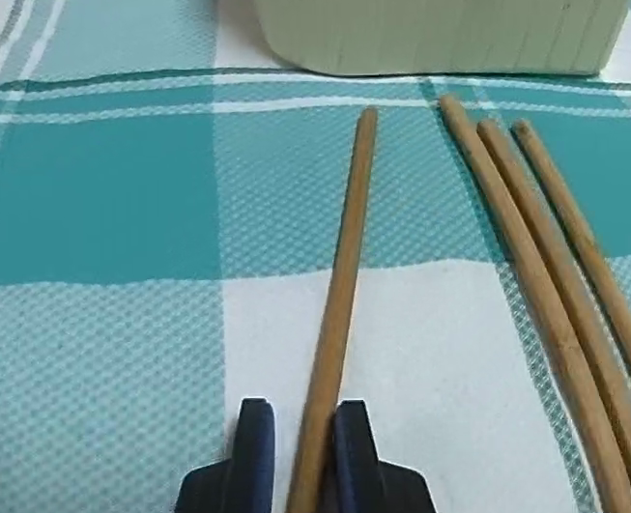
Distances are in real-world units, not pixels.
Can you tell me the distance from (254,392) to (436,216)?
0.247 feet

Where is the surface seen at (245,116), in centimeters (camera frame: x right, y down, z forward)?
(-2.3, -4.7, 19.5)

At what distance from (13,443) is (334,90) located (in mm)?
155

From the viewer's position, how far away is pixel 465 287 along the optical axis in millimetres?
154

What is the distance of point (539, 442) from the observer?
0.13m

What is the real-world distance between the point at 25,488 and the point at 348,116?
0.15 meters

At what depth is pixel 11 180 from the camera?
168 millimetres

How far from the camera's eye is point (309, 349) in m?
0.14

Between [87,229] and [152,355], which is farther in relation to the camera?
[87,229]

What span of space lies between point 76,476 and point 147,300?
0.05 m

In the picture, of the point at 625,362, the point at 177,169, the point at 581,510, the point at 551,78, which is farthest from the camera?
the point at 551,78

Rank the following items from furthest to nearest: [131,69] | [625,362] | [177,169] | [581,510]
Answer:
[131,69] → [177,169] → [625,362] → [581,510]

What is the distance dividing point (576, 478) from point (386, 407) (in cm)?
4.8

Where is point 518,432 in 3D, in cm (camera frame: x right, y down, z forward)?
(4.7, 4.0, 12.8)

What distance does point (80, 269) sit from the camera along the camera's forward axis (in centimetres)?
14.8

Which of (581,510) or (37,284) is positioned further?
(37,284)

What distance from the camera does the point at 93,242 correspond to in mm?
154

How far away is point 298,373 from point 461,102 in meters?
0.12

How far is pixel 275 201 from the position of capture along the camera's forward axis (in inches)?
6.70

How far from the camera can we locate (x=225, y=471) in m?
0.10

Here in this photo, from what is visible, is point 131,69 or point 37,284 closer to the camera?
point 37,284

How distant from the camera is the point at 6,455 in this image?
0.11 m

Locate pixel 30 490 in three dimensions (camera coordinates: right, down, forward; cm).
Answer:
(-6.0, 5.0, 11.0)
